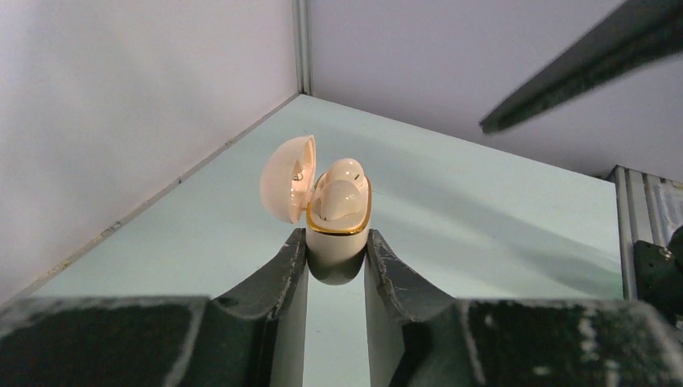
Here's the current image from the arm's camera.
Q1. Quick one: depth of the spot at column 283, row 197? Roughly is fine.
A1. around 0.11 meters

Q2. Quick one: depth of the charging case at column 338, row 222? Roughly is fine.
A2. around 0.12 meters

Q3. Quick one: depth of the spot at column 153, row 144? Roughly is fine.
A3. around 0.58 meters

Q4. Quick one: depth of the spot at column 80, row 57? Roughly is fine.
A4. around 0.44 meters

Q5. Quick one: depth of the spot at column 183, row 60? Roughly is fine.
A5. around 0.58 meters

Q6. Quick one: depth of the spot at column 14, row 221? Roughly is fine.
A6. around 0.44 meters

